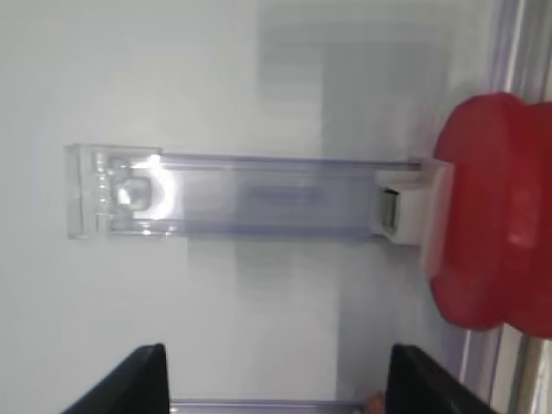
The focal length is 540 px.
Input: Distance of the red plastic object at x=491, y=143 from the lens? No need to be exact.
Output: Approx. 0.16 metres.
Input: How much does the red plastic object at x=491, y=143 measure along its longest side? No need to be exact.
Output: Approx. 0.07 metres.
